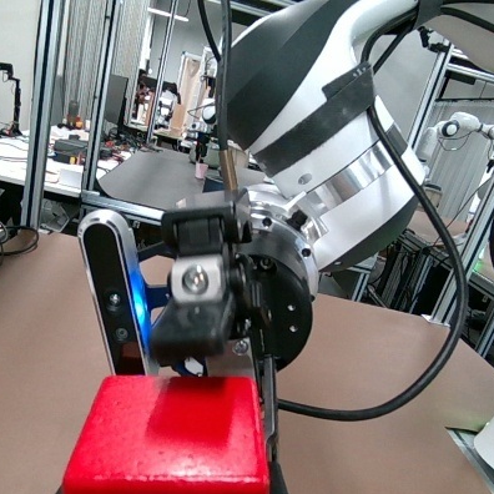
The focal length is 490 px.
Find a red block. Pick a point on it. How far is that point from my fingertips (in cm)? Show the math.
Where the fingertips would meet: pixel (175, 487), depth: about 16.4 cm
Red block: pixel (167, 477), depth: about 11.2 cm
Forward = object depth - fingertip depth = 11.2 - 16.4 = -5.2 cm
Right of the fingertips: about 0.1 cm
Down from the fingertips: about -2.2 cm
Total distance = sqrt(forward^2 + right^2 + down^2) = sqrt((-5.2)^2 + 0.1^2 + (-2.2)^2) = 5.6 cm
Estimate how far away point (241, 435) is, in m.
0.125
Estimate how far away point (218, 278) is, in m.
0.147
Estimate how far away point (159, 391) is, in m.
0.144
